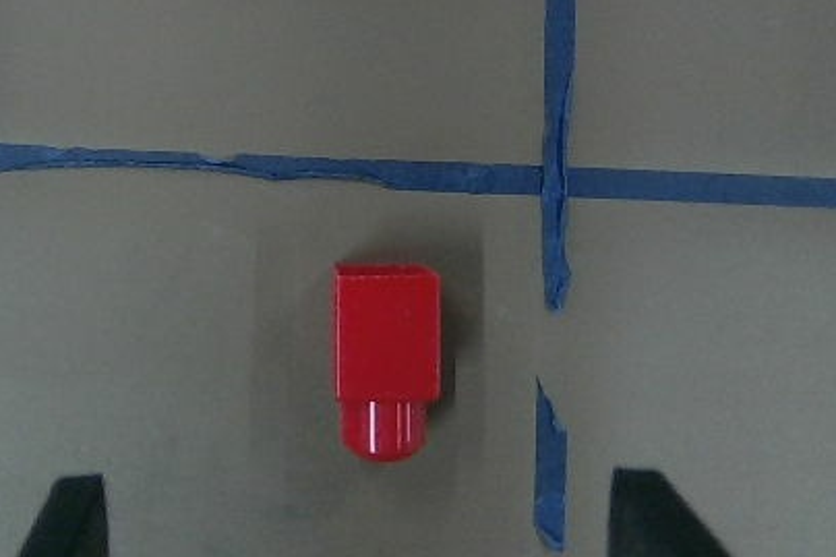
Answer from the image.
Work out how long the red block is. Around 0.058 m
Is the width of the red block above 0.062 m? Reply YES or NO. NO
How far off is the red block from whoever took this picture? Around 0.284 m
